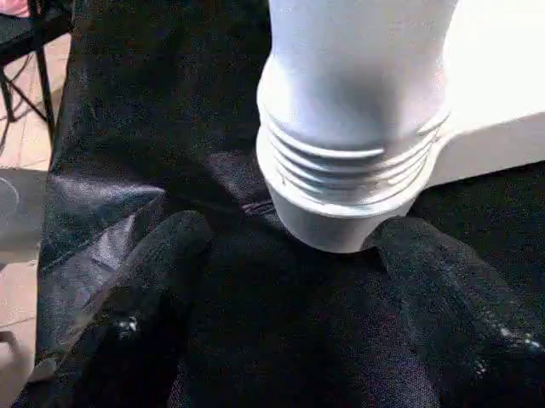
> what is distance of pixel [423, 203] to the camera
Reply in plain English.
Pixel [423, 203] sits 16.1 cm from the camera.
